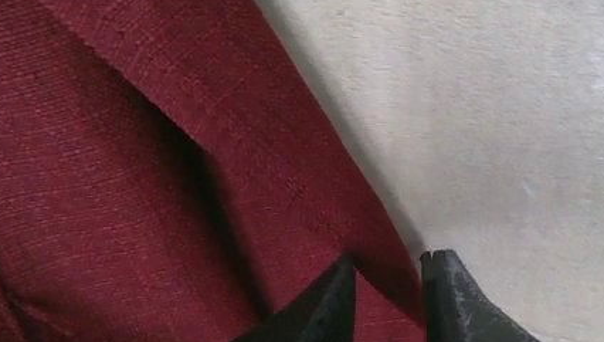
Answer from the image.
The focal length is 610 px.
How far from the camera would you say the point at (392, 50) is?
0.140 meters
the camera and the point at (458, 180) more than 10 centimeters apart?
Yes
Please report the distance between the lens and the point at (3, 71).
0.140 meters
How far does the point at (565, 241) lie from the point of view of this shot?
0.155 meters
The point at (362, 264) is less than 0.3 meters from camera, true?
Yes
